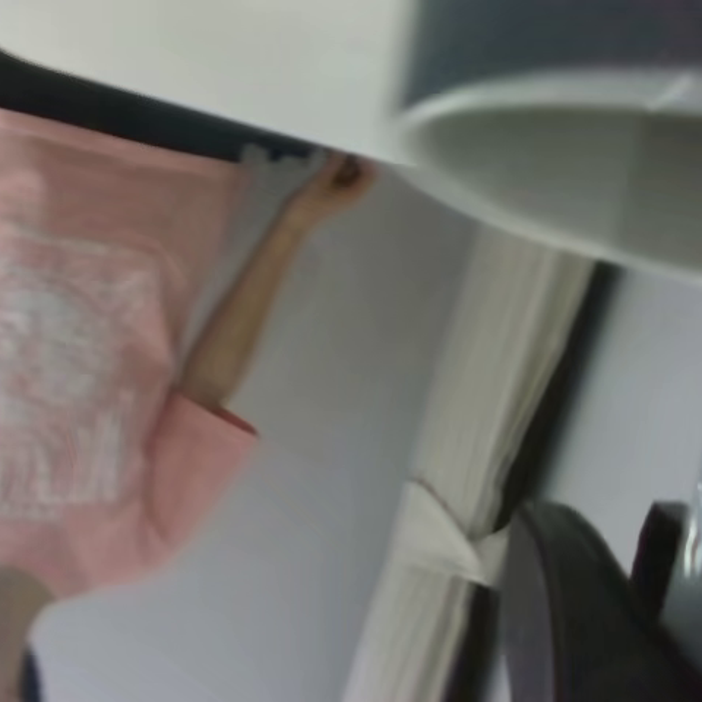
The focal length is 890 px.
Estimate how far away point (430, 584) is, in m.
1.287
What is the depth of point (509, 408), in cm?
106.3
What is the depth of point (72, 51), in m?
0.564
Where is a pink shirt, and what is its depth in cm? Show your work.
Position in the image: (37, 446)
Endpoints: (9, 565), (111, 138)
Span in the image = sqrt((111 - 9)**2 + (565 - 138)**2) = 439 px
True span ~ 49.7 cm
Depth = focal length * true span / span in the image = 890 * 49.7 / 439 = 100.8 cm
